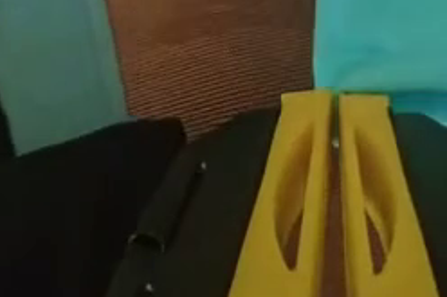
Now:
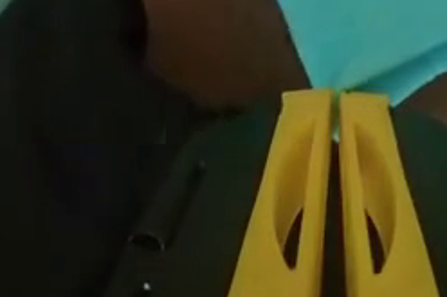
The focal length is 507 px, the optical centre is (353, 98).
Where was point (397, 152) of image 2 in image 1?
on the gripper
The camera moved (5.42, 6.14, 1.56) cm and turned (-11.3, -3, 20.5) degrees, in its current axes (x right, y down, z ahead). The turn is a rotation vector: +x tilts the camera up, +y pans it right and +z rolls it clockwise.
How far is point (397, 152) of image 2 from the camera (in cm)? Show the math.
Match in image 1: it moves with the camera, so can't triangulate
Depth ≈ 10.2 cm
